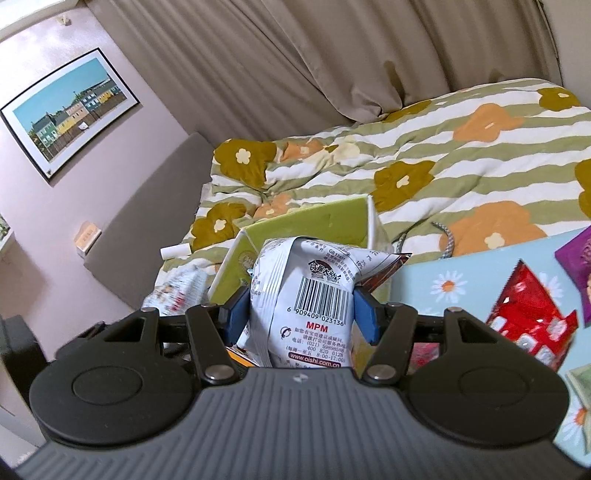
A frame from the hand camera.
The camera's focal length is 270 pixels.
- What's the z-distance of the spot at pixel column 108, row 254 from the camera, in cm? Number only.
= 104.5
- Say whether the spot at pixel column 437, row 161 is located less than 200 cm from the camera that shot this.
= yes
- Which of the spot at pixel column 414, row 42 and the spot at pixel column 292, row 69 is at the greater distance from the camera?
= spot at pixel column 292, row 69
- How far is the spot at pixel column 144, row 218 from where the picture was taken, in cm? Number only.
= 122.1
